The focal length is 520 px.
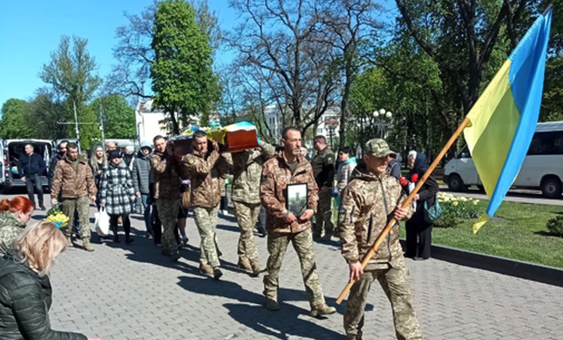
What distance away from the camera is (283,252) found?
5.60 m

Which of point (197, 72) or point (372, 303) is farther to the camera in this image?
point (197, 72)

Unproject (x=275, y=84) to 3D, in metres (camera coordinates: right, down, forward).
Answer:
(-0.48, -6.51, 39.59)

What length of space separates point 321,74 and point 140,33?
13550 mm

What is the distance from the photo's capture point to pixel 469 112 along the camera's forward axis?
4457 millimetres

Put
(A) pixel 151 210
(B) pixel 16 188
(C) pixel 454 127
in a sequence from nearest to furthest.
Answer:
(A) pixel 151 210 → (B) pixel 16 188 → (C) pixel 454 127

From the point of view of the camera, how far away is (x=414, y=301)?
6098mm

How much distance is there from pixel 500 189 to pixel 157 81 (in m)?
34.0

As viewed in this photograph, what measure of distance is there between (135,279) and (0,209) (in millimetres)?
2737

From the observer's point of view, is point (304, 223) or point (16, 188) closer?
point (304, 223)

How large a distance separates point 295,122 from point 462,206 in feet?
86.4

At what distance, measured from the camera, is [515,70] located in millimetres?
4363

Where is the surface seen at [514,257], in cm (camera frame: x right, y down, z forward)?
(344, 129, 772)

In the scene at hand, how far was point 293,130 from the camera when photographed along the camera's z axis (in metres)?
5.57

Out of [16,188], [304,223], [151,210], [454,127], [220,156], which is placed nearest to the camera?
[304,223]

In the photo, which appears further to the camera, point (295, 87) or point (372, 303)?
point (295, 87)

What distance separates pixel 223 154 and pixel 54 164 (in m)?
7.21

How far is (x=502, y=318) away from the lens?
17.7ft

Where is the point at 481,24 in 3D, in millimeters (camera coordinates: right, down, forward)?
(13247, -9668, 34656)

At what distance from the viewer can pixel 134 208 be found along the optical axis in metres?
10.2

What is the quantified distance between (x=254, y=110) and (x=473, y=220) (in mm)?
36616

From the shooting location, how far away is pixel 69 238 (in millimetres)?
9867

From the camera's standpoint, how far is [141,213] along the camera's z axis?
575 inches
